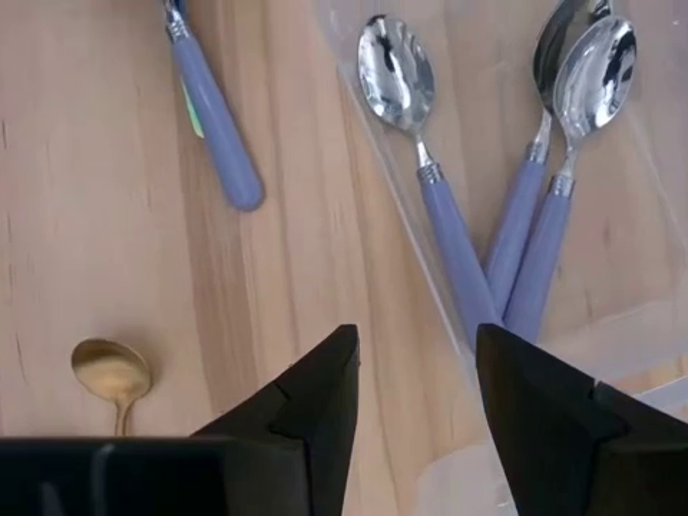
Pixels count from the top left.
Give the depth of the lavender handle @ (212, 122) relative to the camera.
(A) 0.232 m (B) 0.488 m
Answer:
(A)
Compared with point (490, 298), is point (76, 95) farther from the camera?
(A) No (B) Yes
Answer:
(B)
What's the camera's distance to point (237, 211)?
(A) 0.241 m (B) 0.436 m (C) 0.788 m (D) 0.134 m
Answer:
(A)
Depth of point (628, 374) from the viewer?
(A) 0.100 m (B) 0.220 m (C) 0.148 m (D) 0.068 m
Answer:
(B)
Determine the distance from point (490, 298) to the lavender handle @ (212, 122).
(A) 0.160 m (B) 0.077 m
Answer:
(A)
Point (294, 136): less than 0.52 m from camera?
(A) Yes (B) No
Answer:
(A)
